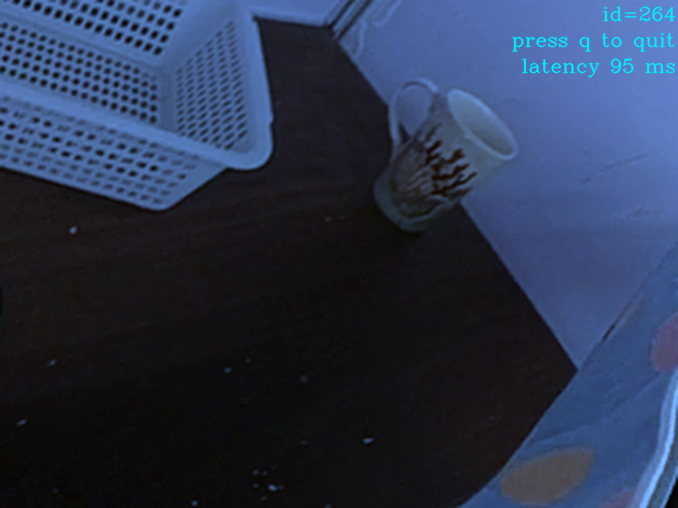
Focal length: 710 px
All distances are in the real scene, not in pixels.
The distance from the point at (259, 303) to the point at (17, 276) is 193mm.
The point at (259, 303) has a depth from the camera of 556mm.
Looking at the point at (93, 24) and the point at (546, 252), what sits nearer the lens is the point at (93, 24).
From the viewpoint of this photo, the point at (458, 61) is 924mm away.
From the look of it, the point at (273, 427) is 488mm from the camera.
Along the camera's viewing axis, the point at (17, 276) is 438mm out.
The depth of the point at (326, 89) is 846mm.
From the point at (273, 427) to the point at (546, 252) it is 479mm.
